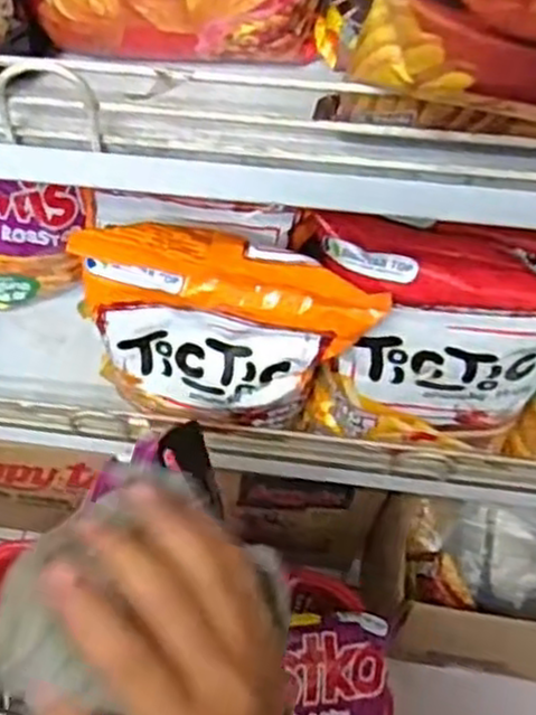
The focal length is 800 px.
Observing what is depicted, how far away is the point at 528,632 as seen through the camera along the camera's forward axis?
0.821m

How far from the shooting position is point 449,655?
0.860 meters

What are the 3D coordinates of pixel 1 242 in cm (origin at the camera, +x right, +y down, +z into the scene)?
(-20.0, -8.6, 57.5)

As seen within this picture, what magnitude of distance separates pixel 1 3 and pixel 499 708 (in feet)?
3.147

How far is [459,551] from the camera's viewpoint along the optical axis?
92.5 centimetres

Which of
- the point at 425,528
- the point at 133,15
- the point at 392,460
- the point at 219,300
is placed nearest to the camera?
the point at 133,15

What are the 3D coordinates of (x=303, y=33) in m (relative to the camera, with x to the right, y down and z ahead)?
(0.015, -0.152, 0.377)

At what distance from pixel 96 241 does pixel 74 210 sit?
0.411 feet

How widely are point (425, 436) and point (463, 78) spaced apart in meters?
0.307

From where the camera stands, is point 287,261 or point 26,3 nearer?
point 26,3

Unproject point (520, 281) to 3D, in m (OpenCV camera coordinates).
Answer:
(0.137, -0.043, 0.468)

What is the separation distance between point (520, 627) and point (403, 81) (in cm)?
66.6

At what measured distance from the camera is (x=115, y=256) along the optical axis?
441 millimetres

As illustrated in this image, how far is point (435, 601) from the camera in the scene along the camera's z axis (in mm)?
870

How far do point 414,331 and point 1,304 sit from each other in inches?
13.45

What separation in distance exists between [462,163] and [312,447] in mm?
290

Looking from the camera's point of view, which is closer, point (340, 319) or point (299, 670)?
point (340, 319)

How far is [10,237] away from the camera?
22.45 inches

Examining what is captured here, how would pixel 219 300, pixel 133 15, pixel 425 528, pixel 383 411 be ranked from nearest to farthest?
pixel 133 15
pixel 219 300
pixel 383 411
pixel 425 528

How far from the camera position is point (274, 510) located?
0.859 m

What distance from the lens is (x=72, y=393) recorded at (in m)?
0.633

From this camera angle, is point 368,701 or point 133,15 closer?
point 133,15

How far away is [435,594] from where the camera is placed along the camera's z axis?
870mm
